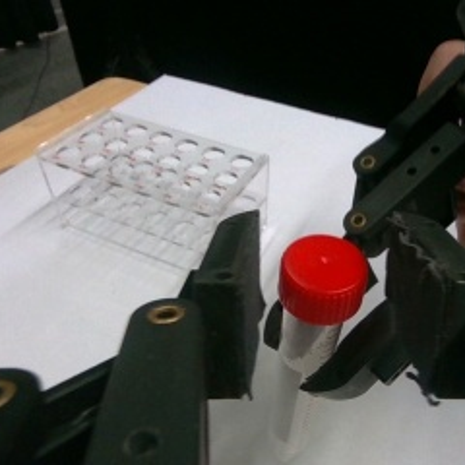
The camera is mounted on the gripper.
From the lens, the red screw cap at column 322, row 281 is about 0.098 metres away.
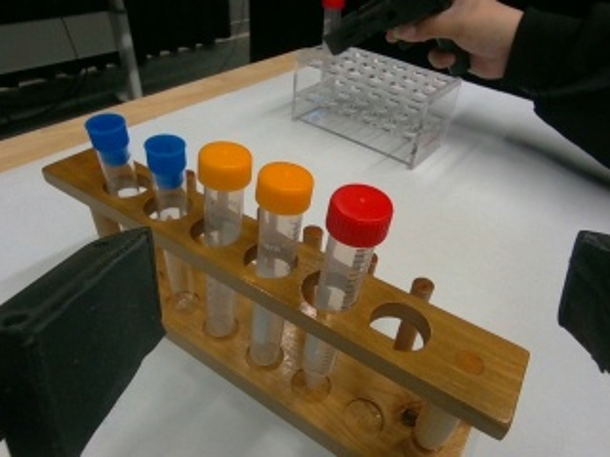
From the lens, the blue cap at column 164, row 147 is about 0.170 metres away.
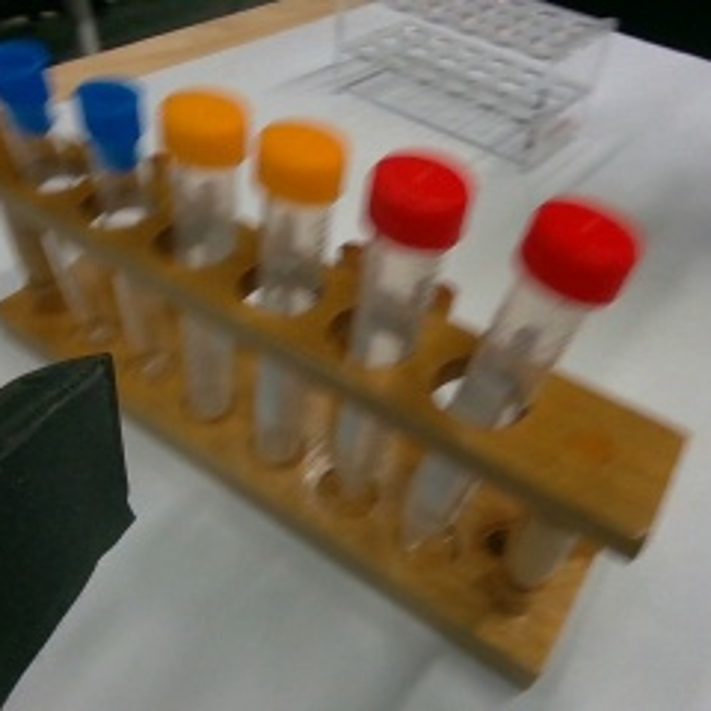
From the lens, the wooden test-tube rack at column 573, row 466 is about 0.136 metres away.
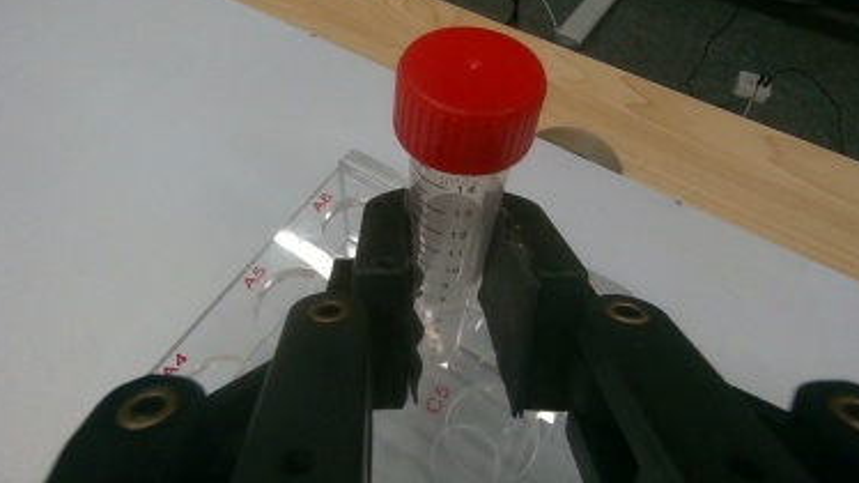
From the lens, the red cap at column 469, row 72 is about 0.058 metres away.
